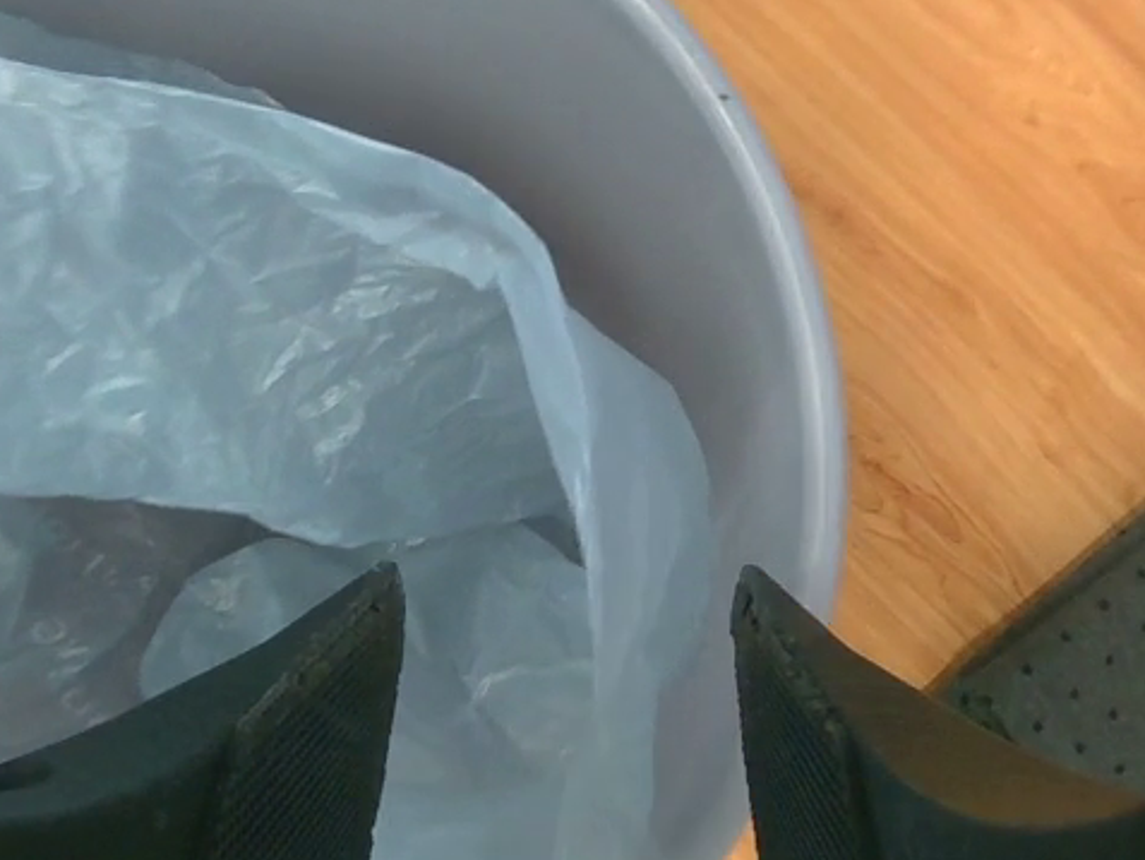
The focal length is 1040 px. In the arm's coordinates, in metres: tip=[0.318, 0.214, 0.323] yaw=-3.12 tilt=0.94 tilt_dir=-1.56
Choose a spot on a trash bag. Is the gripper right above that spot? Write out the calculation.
Trash bag: pixel (90, 354)
Where the gripper would land: (582, 543)
Offset right in the picture ≈ -0.094 m
Offset up in the picture ≈ 0.041 m
Picture right, in the arm's axes = (cos(yaw), sin(yaw)) = (cos(-3.12), sin(-3.12)) = (-1.000, -0.022)
Picture up, in the arm's axes = (-sin(yaw), cos(yaw)) = (0.022, -1.000)
Move = offset right * picture right + offset up * picture up = -0.094 * (-1.000, -0.022) + 0.041 * (0.022, -1.000) = (0.095, -0.039) m
New position = tip + move = (0.318, 0.214) + (0.095, -0.039) = (0.413, 0.175) m
Length of the move = sqrt(0.095^2 + (-0.039)^2) = 0.103 m
Lined up (within 0.02 m)? 0.103 >= 0.02, so no
